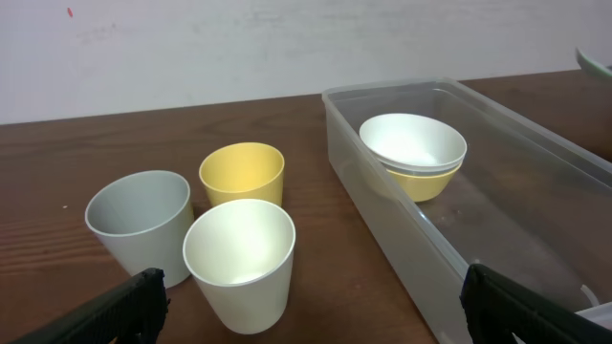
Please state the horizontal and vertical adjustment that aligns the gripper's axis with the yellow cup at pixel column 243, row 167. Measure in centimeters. You'd move 6.6 cm to the left and 6.2 cm down.
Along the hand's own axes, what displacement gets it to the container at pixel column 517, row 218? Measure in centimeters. Using the gripper's own axes, the move from the fingertips to the container at pixel column 517, row 218 is 23.1 cm to the right, 12.2 cm down and 21.2 cm forward.
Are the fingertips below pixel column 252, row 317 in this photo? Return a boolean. False.
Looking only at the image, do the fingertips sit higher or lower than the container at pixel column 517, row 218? In the image, the fingertips appear lower than the container at pixel column 517, row 218.
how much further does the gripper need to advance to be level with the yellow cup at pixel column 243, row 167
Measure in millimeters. About 215 mm, forward only.
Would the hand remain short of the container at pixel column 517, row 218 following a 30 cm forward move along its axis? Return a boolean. False
